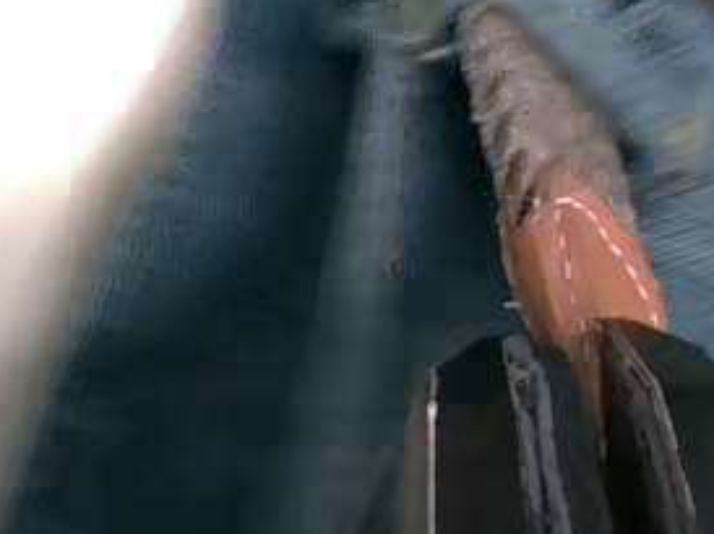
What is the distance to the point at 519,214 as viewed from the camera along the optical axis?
0.313 ft

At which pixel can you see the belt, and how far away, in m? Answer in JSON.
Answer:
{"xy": [553, 194], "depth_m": 0.096}

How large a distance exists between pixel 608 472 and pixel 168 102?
117mm

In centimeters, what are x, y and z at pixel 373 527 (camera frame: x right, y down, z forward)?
(0.1, 1.7, 6.5)

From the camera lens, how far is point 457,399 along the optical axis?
0.07 m

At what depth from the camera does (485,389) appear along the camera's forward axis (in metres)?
0.07

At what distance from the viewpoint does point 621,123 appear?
11.7 centimetres

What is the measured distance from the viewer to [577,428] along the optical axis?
7.0cm

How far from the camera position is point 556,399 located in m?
0.07

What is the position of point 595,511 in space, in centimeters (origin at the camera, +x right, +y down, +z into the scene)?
(1.5, 1.6, 6.4)

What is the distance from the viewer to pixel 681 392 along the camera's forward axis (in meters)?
0.07

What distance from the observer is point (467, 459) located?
2.64 inches

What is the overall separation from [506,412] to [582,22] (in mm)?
69
